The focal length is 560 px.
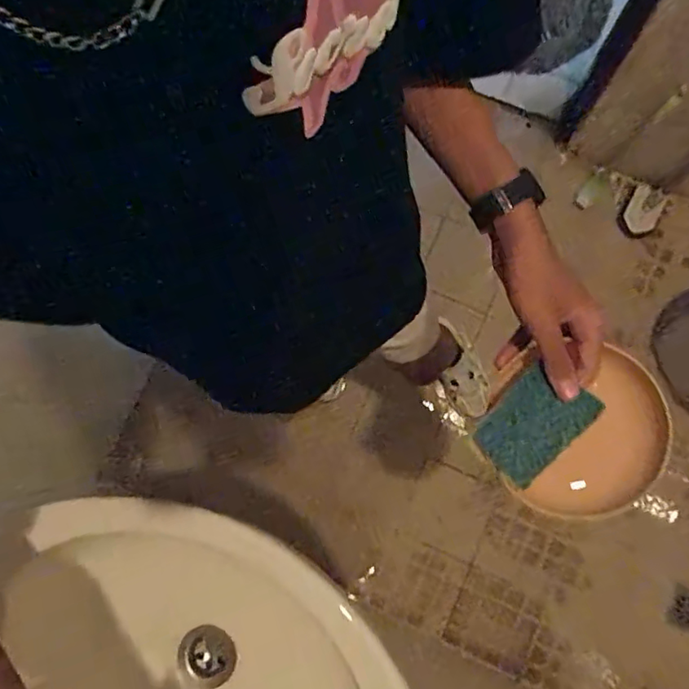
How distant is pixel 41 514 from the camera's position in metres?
0.489

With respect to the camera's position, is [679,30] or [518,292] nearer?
[518,292]

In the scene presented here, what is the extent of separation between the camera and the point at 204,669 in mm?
581

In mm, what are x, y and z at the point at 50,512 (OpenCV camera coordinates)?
(-251, 144, 490)

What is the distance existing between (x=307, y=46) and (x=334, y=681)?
54.5cm

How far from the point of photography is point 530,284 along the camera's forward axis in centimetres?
42.3

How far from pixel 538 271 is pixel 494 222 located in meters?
0.053

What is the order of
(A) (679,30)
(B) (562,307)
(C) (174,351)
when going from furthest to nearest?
(A) (679,30) → (C) (174,351) → (B) (562,307)

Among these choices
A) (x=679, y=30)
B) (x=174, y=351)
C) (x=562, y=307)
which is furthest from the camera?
(x=679, y=30)

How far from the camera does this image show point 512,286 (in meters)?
0.437

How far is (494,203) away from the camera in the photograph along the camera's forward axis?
16.97 inches

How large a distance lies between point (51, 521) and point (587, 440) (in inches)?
18.32

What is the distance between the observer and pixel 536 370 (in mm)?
433

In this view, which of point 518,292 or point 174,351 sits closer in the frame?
point 518,292

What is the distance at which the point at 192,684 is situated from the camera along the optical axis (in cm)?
56.9

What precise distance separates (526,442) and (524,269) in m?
0.135

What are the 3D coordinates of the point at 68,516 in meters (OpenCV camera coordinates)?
(-0.240, 0.149, 0.497)

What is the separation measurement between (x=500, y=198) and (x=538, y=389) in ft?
0.491

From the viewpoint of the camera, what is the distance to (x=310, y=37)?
0.248 m

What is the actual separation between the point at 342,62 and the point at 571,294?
0.251 m

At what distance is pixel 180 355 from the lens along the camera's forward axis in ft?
1.805

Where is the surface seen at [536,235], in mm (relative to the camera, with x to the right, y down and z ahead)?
(146, -83, 421)

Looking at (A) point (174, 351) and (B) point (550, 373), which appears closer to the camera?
(B) point (550, 373)
